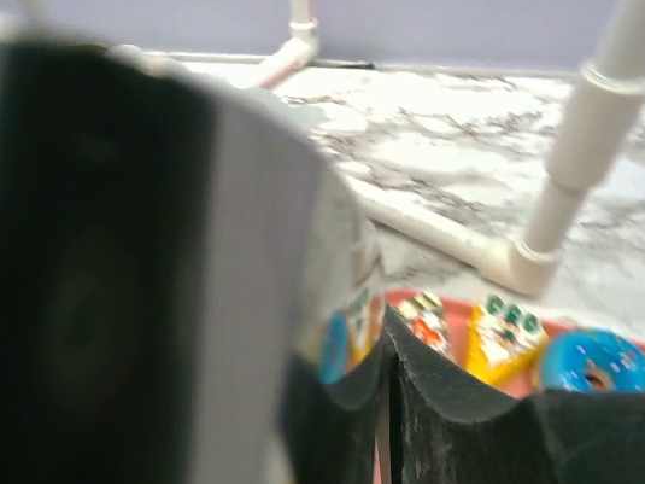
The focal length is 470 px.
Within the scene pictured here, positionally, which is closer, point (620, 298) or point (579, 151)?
point (579, 151)

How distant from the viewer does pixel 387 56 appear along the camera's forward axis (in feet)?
1.96

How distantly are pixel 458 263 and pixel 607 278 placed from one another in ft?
0.36

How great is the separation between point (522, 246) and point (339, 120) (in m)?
0.27

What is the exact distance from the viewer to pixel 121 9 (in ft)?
2.10

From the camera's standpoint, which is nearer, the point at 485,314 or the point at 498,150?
the point at 485,314

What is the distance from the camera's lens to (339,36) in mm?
596

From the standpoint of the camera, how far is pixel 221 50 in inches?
25.67

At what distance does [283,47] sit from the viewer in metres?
0.58

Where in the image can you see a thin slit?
(396, 400)

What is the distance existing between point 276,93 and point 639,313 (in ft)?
1.42

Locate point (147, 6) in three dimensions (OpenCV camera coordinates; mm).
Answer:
(-232, -311, 631)

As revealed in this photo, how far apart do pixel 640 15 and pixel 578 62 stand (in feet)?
1.32

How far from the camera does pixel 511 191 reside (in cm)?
42.5

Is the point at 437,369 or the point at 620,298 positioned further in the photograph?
the point at 620,298

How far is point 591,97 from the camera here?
0.22 m

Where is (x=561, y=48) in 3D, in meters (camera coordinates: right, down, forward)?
(0.275, -0.222, 0.540)

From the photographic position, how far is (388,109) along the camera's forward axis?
1.729 ft
